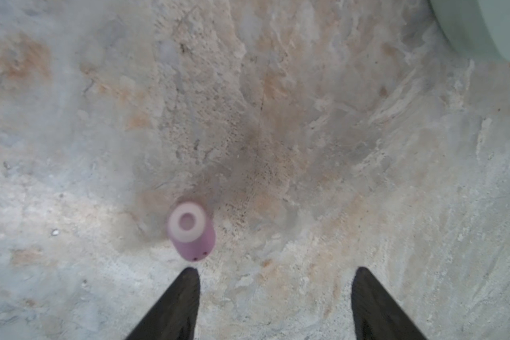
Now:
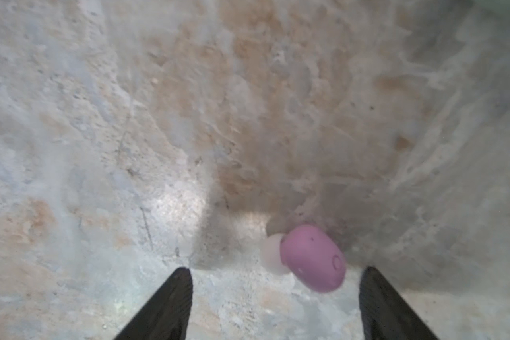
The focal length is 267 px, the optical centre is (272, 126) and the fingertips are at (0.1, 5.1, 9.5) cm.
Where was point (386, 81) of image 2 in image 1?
[387, 48]
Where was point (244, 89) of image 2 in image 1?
[310, 14]
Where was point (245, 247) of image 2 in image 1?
[261, 149]
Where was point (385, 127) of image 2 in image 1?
[378, 78]
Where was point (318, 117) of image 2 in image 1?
[347, 56]
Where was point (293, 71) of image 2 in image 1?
[343, 17]
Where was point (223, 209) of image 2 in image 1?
[257, 109]
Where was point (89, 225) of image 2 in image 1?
[101, 93]
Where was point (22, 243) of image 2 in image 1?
out of view
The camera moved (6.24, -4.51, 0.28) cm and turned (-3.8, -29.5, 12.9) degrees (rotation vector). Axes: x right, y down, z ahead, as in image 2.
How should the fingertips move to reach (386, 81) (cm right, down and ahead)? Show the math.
In image 1: (387, 48)
Lens distortion: small
With the camera's turn undone = (387, 48) rotated by (3.8, 29.5, -12.9) degrees = (590, -73)
Parallax in x = 590 - 386 = 204 px
Pixels from centre = 590 - 272 = 318 px
Depth = (focal length * move right - pixels from centre * move ahead) / parallax = (267 * 6.24 - 318 * 0.28) / 204 = (1666.08 - 89.04) / 204 = 1577.04 / 204 = 7.7 cm
Right of the camera = (x - centre x) * depth / focal length = (386 - 272) * 7.7 / 267 = 3.3 cm
Down from the camera = (y - centre y) * depth / focal length = (81 - 126) * 7.7 / 267 = -1.3 cm
Offset = (right, down, depth) - fingertips = (3.3, -1.3, 7.7) - (0.1, 5.1, 9.5) = (3.2, -6.4, -1.8) cm
Between the fingers? no
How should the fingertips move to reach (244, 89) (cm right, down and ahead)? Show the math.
In image 1: (310, 14)
Lens distortion: small
With the camera's turn undone = (310, 14) rotated by (3.8, 29.5, -12.9) degrees = (441, -60)
Parallax in x = 441 - 244 = 197 px
Pixels from centre = 441 - 272 = 169 px
Depth = (focal length * move right - pixels from centre * move ahead) / parallax = (267 * 6.24 - 169 * 0.28) / 197 = (1666.08 - 47.32) / 197 = 1618.76 / 197 = 8.2 cm
Right of the camera = (x - centre x) * depth / focal length = (244 - 272) * 8.2 / 267 = -0.9 cm
Down from the camera = (y - centre y) * depth / focal length = (89 - 126) * 8.2 / 267 = -1.1 cm
Offset = (right, down, depth) - fingertips = (-0.9, -1.1, 8.2) - (0.1, 5.1, 9.5) = (-1.0, -6.2, -1.3) cm
Between the fingers? no
